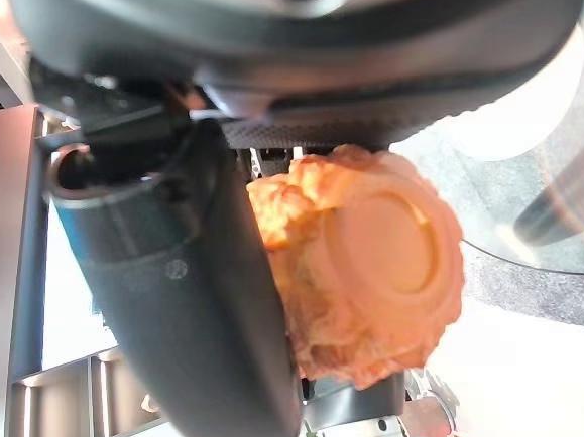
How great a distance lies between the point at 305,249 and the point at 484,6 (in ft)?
0.215

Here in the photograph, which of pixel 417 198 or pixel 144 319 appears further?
pixel 417 198

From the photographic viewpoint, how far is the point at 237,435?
76 mm

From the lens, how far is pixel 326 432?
0.173 metres

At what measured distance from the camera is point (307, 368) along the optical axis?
9.0cm

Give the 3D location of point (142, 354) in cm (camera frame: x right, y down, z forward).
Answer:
(-3.2, 3.0, 6.4)

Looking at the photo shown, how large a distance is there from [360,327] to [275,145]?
58 millimetres

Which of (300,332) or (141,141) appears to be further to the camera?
(300,332)

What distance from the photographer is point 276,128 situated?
7.1 cm

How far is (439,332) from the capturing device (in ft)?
0.310

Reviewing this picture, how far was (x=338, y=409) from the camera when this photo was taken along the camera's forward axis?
170 mm

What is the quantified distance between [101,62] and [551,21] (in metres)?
0.072

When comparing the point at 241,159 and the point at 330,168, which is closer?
the point at 330,168

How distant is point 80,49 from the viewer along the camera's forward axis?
47mm

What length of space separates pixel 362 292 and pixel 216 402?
0.156 feet

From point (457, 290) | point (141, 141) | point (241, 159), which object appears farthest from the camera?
point (241, 159)

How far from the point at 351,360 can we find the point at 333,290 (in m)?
0.022

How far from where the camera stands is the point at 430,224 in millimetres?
97

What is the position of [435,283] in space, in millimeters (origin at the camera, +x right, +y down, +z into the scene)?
(44, 20, 93)

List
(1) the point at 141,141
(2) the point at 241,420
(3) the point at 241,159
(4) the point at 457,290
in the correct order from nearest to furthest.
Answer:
(1) the point at 141,141
(2) the point at 241,420
(4) the point at 457,290
(3) the point at 241,159

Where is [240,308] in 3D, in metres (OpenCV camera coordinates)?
(-0.012, 0.021, 0.069)

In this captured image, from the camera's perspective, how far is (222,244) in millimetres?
63
